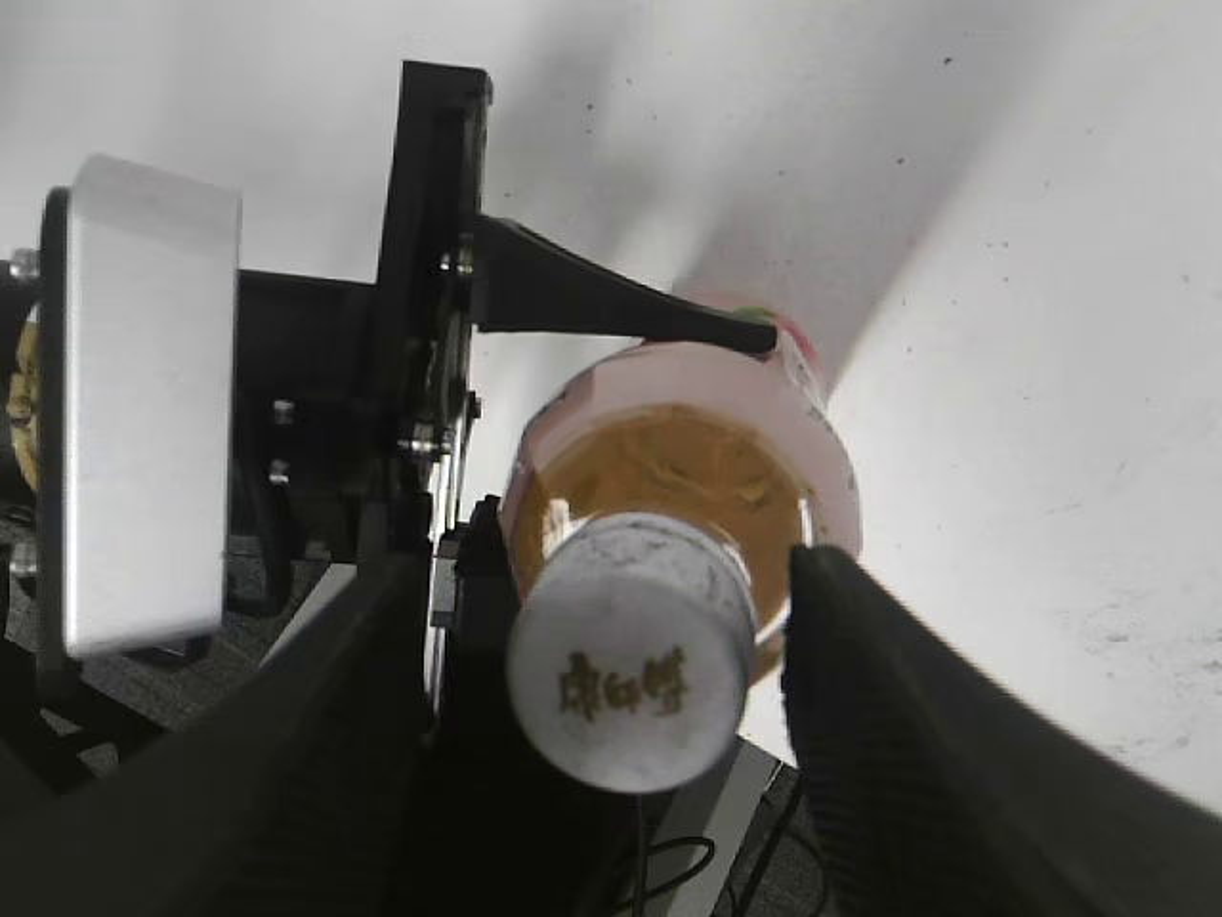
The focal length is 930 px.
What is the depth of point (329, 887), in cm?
8.4
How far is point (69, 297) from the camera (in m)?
0.128
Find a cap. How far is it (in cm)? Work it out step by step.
Pixel: (631, 660)
Edges: (604, 790), (658, 516)
Apparent span = √((658 - 604)² + (790 - 516)²) = 279 px
Real span ≈ 3.3 cm
Depth = focal length · real span / apparent span = 930 · 3.3 / 279 = 11.0 cm
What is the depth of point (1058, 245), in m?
0.287
